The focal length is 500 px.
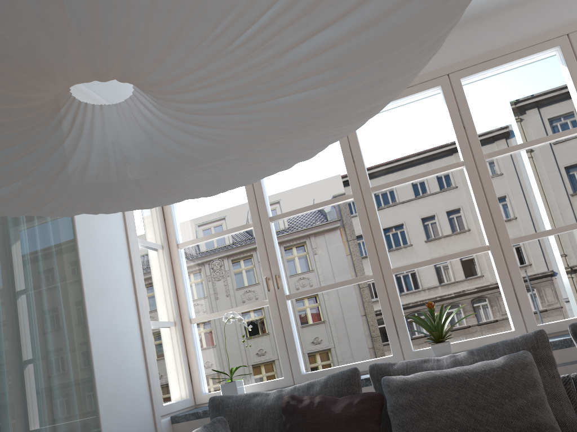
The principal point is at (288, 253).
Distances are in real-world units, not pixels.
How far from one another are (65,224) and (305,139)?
180 centimetres

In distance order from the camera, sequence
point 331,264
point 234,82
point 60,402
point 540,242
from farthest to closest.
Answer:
1. point 331,264
2. point 540,242
3. point 60,402
4. point 234,82

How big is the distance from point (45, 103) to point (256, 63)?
36 cm

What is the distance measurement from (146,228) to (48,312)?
119 ft

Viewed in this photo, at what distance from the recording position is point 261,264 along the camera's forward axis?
326 centimetres

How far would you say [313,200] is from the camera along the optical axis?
202ft

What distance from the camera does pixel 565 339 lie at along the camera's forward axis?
7.93 feet

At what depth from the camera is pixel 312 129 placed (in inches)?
42.0

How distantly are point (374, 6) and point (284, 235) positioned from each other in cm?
6190

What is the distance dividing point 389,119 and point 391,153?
1.88 metres

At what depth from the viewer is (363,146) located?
28442mm

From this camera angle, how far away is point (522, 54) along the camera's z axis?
2.97 meters

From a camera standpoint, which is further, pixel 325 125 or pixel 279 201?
pixel 279 201

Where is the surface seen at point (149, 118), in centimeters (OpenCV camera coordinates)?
(-27, -26, 96)

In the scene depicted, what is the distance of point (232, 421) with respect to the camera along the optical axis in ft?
8.13

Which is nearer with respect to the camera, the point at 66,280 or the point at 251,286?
the point at 66,280

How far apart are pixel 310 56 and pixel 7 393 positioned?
1.80 m

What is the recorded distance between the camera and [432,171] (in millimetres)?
3036

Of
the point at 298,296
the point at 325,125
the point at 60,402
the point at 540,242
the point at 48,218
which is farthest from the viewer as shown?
the point at 540,242

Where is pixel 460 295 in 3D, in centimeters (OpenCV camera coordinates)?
(1879, 457, 5458)

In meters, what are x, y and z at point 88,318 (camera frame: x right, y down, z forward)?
(-0.99, 0.33, 2.48)

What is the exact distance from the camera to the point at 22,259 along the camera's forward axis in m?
2.17

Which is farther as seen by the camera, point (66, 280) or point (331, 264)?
point (331, 264)
